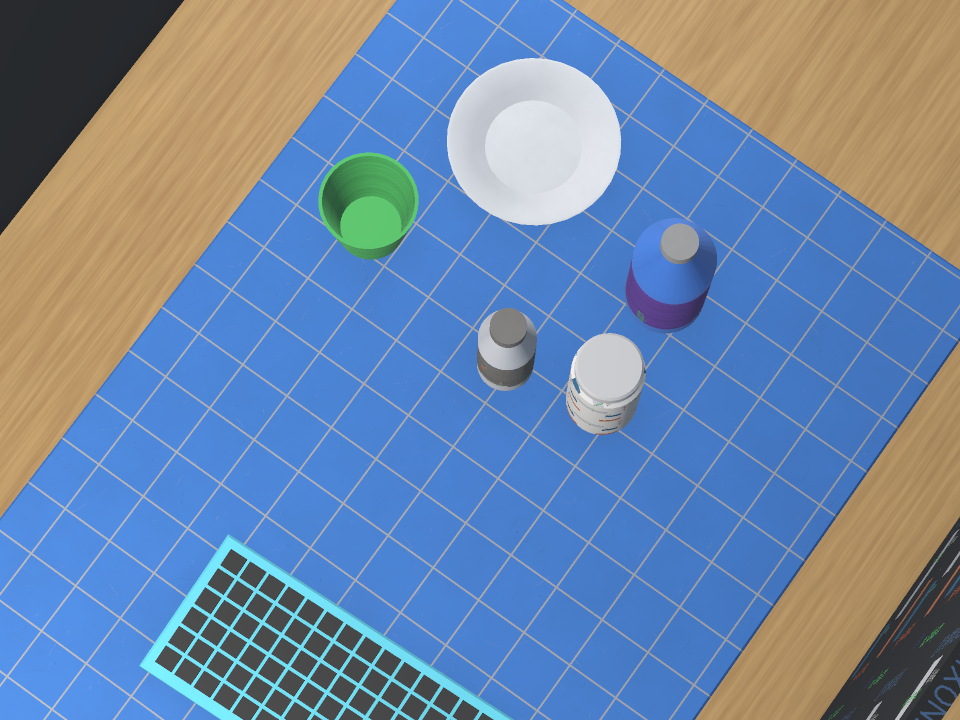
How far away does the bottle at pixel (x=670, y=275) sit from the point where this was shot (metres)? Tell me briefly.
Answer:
2.35 m from the camera.
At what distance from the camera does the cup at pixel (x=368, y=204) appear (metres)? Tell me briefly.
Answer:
The depth is 2.50 m.
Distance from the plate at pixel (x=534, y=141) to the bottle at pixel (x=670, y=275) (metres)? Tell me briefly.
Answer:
Looks like 0.23 m.
